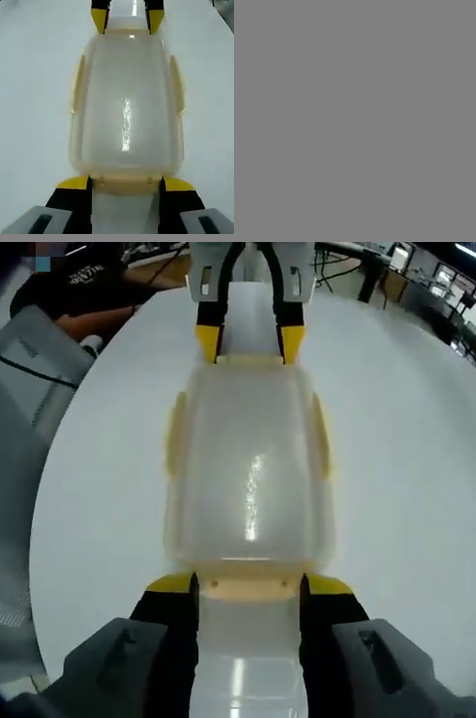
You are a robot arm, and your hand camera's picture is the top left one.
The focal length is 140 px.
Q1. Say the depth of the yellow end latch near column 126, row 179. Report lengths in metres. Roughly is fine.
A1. 0.11 metres.

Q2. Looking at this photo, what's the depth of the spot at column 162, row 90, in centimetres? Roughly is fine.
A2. 14 centimetres.

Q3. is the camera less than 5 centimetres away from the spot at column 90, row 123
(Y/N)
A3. N.

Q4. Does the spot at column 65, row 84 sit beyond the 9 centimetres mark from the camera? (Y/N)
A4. Y.

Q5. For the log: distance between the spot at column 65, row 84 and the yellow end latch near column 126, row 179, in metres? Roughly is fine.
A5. 0.13 metres.

